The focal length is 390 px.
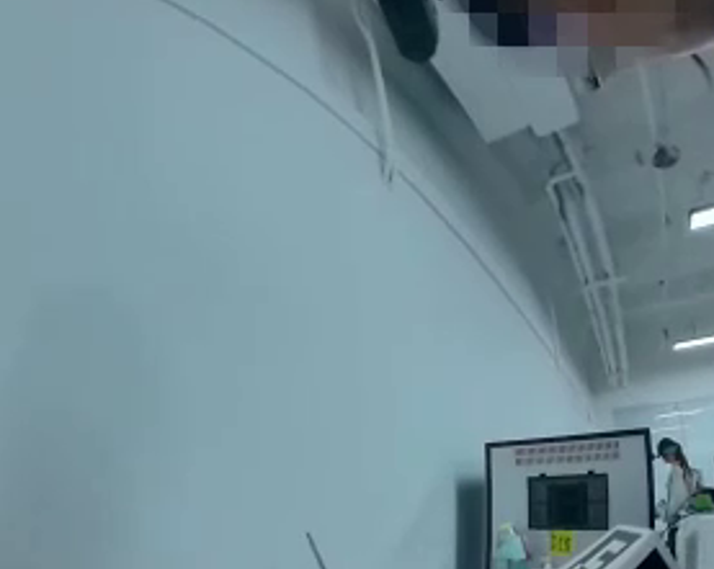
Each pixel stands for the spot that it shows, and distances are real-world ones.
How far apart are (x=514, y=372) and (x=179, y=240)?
5.789ft

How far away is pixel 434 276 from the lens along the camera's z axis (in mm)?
1373

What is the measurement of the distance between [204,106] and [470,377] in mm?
1138

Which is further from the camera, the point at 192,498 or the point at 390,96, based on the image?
the point at 390,96

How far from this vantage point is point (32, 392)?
0.320 metres

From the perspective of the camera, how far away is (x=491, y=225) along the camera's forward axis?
97.65 inches

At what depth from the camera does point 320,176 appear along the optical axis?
39.47 inches

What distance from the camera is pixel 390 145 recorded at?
139.8 centimetres

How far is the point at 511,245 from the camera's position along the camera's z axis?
112.32 inches

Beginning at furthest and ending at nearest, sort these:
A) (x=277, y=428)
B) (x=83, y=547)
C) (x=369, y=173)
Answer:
(x=369, y=173) > (x=277, y=428) > (x=83, y=547)

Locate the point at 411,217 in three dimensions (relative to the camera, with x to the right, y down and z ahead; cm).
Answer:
(17.8, -22.1, 138.4)

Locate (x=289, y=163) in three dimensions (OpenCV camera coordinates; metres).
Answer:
(-0.141, -0.278, 0.915)

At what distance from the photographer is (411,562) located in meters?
0.770

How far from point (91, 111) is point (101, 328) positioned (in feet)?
1.219

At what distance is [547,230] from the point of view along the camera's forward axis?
12.851ft

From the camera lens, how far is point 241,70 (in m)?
0.922

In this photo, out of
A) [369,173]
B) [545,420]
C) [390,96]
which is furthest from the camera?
[545,420]

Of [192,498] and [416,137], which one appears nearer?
[192,498]

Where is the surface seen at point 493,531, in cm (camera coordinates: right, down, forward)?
(39.5, 60.2, 89.6)

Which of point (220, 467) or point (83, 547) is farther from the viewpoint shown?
point (220, 467)

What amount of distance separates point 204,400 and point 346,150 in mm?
887

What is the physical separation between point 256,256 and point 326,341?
0.214 m

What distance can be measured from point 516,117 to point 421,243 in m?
1.219
